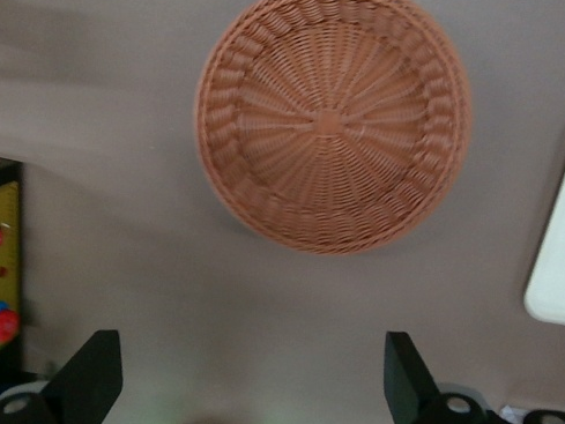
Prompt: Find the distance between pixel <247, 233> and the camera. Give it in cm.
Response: 58.4cm

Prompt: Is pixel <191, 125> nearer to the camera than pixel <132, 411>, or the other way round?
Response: Pixel <191, 125>

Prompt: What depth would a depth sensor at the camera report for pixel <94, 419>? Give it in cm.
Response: 13.3cm

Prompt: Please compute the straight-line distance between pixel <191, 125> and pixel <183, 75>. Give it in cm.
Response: 5.9cm

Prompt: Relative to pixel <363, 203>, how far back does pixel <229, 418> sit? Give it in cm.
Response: 14.5cm

